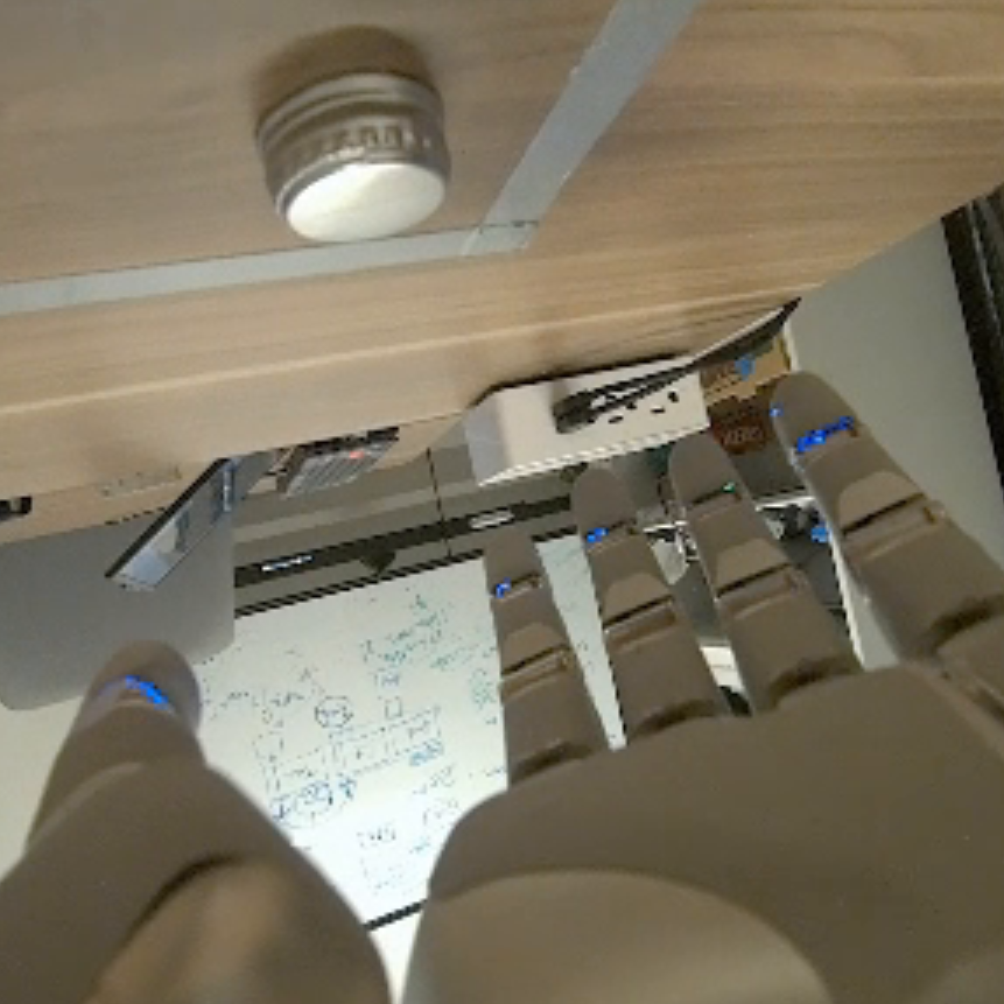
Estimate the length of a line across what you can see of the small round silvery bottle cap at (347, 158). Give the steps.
Physical span ≈ 3.4 cm
Edges: (267, 171), (443, 143)
Span in the image = √((443 − 267)² + (171 − 143)²) = 178 px
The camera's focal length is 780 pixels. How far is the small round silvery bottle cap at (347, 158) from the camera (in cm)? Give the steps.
Distance = focal length × physical span ÷ span in the image = 780 × 3.4 ÷ 178 = 14.9 cm
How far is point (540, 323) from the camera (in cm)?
34.0
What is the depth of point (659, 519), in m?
2.22
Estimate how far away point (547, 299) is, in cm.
31.1
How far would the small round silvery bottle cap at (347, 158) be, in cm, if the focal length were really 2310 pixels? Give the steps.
Distance = focal length × physical span ÷ span in the image = 2310 × 3.4 ÷ 178 = 44.1 cm
